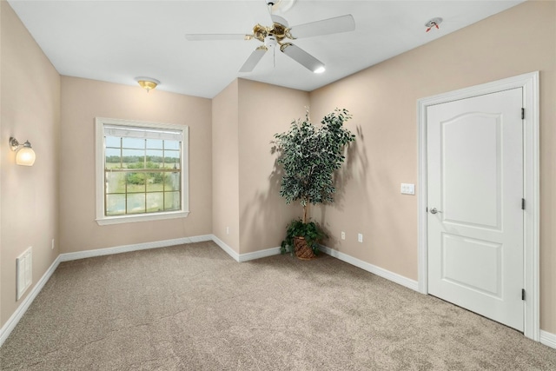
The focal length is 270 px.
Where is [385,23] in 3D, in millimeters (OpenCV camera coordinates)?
(1000, -1507, 2479)

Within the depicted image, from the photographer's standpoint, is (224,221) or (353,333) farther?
(224,221)

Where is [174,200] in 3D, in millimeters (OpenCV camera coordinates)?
(-1886, 268, 4828)

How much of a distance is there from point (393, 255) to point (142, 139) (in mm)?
4213

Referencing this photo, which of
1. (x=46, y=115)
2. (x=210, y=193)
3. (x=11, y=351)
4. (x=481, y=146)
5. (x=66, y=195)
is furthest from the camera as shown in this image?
(x=210, y=193)

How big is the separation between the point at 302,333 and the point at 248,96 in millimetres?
3173

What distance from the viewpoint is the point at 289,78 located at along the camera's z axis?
390 centimetres

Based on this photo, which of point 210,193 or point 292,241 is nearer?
point 292,241

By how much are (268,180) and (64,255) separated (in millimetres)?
3164

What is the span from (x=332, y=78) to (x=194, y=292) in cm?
337

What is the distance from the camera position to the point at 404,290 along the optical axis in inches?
117

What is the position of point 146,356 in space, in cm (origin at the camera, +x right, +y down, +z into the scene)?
(-95, 123, 191)

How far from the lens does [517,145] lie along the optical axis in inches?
86.4

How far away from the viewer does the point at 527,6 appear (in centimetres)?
212

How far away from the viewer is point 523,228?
7.13 ft

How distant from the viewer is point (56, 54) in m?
3.12

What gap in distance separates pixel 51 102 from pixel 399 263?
4.78m

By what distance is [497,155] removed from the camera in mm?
2311

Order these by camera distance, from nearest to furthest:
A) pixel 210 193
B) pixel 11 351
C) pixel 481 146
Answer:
pixel 11 351 < pixel 481 146 < pixel 210 193

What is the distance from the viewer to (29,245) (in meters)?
2.65

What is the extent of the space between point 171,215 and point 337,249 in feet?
9.45

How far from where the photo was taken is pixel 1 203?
2.07m

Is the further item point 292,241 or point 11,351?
point 292,241
